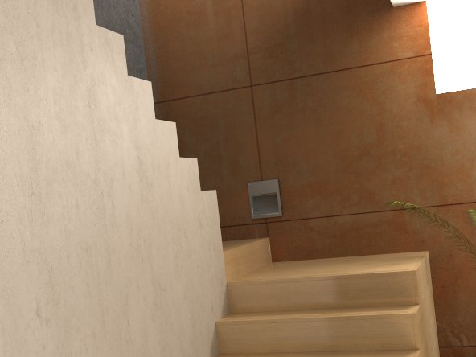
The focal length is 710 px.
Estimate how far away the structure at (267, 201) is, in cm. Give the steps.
Opposite edges: (263, 180), (267, 217)
True span: about 26.4 cm
Span in pixels = sqrt((267 - 263)^2 + (217 - 180)^2) = 37 px
Distance = focal length * true span / span in pixels = 710 * 26.4 / 37 = 506.6 cm
